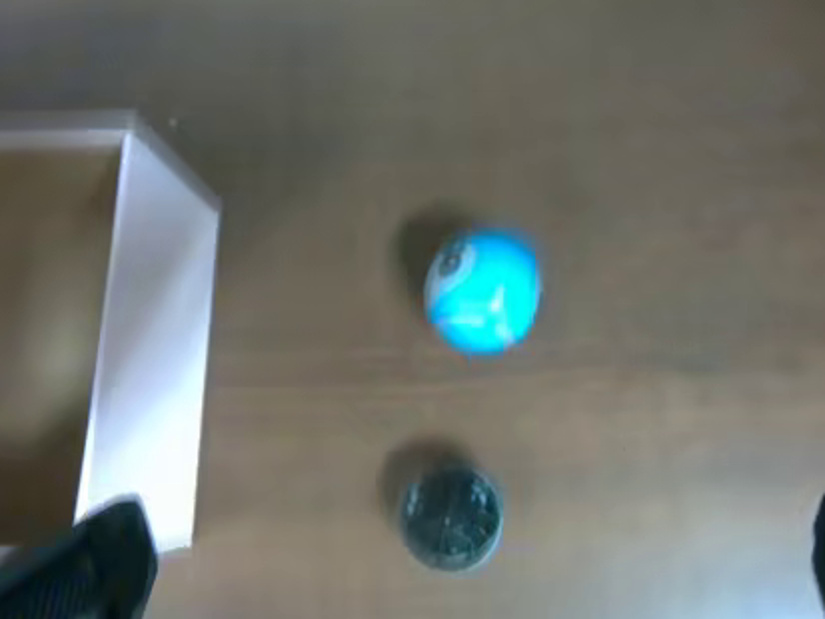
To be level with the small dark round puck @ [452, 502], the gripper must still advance 17.8 cm.
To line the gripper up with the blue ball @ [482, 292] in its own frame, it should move 0.7 cm to the right and 5.6 cm down.
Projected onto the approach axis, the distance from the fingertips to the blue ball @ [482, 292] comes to 21.3 cm.
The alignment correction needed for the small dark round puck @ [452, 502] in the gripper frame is 0.8 cm to the left and 15.4 cm down.
